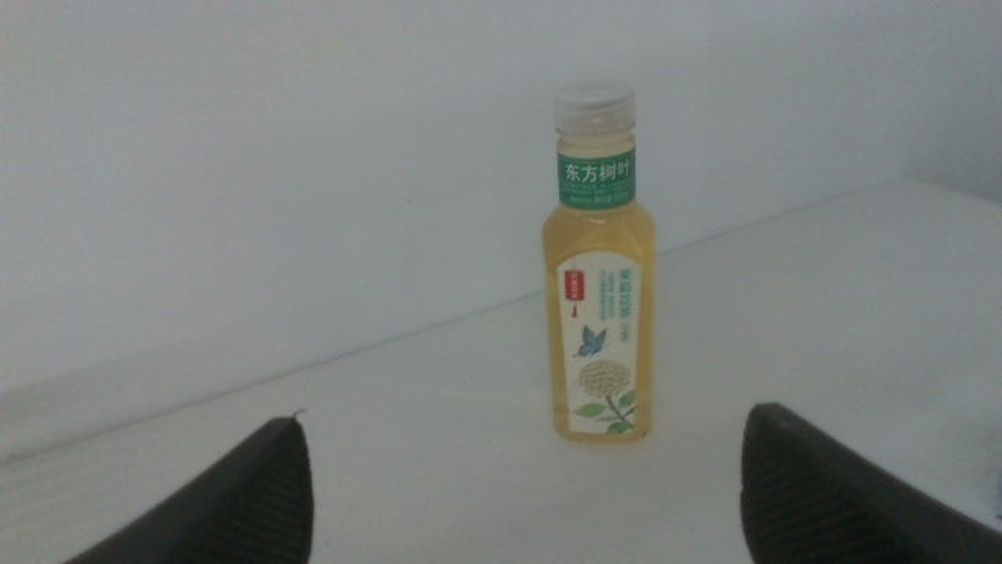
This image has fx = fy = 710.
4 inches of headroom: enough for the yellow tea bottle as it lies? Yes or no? No.
